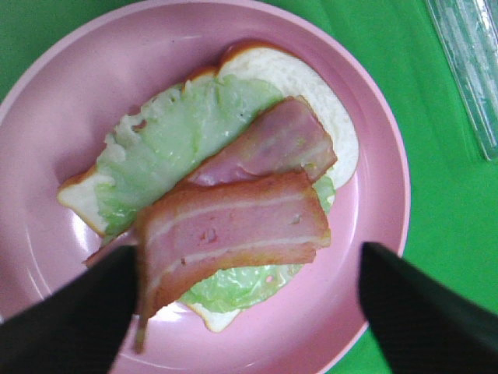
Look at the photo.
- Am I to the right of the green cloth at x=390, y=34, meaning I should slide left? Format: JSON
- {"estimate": false}
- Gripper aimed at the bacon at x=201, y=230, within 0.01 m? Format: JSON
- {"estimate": false}
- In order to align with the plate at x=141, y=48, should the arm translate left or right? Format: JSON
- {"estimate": "left"}
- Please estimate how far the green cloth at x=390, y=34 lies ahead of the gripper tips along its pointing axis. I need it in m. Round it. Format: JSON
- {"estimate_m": 0.14}
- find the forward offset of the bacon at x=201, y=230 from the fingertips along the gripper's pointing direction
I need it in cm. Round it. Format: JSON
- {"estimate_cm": 6}
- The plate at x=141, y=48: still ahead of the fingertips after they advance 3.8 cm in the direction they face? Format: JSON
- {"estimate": true}
